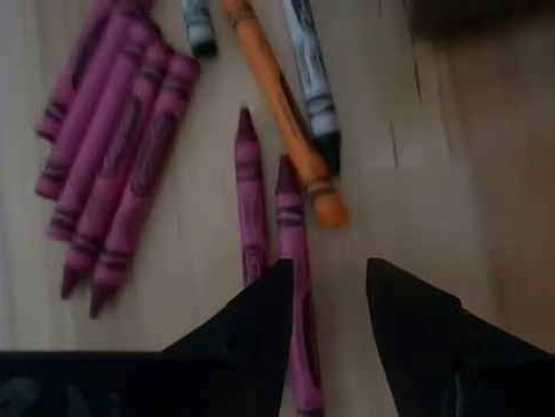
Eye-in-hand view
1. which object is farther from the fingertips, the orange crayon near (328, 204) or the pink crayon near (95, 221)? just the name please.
the pink crayon
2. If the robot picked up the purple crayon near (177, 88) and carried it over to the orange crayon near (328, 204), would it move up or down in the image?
down
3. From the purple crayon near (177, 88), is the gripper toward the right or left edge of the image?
right
